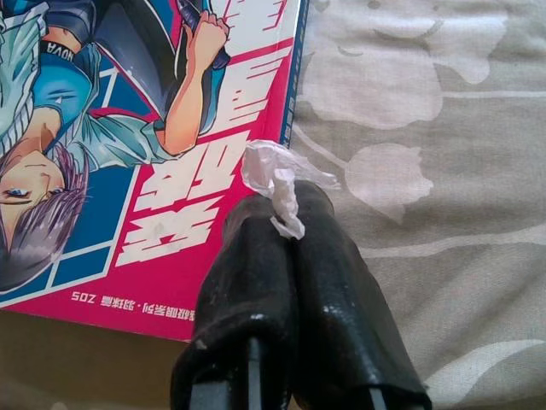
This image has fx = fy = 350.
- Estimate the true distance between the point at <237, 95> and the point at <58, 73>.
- About 76 mm.
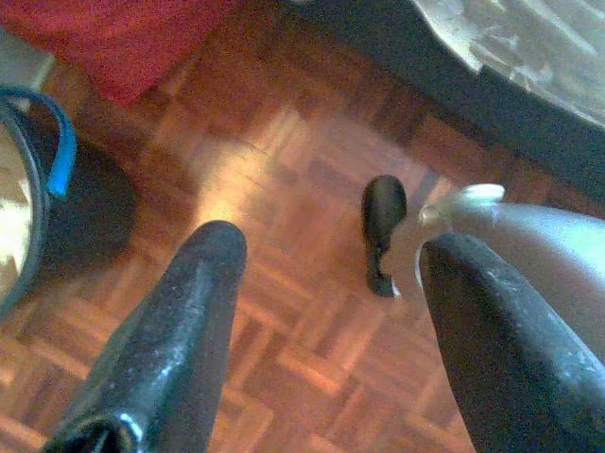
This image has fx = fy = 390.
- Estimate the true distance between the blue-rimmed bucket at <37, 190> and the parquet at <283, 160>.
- About 379 mm.
